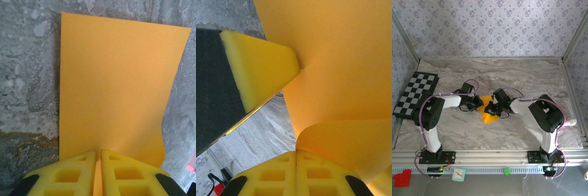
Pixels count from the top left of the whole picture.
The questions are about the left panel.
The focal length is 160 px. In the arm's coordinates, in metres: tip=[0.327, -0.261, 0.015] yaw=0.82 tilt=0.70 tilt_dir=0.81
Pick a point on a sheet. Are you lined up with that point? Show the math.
Sheet: pixel (118, 81)
Spot straight below the gripper: (94, 157)
Offset right in the image ~ 0.014 m
Offset up in the image ~ 0.043 m
Image right, in the arm's axes = (cos(yaw), sin(yaw)) = (cos(0.82), sin(0.82)) = (0.682, 0.731)
Image up, in the arm's axes = (-sin(yaw), cos(yaw)) = (-0.731, 0.682)
Move = offset right * image right + offset up * image up = 0.014 * (0.682, 0.731) + 0.043 * (-0.731, 0.682) = (-0.022, 0.040) m
Goal = tip + move = (0.327, -0.261) + (-0.022, 0.040) = (0.305, -0.221) m
Length of the move = sqrt((-0.022)**2 + 0.040**2) = 0.046 m
Lined up (within 0.02 m)? 0.046 >= 0.02, so no
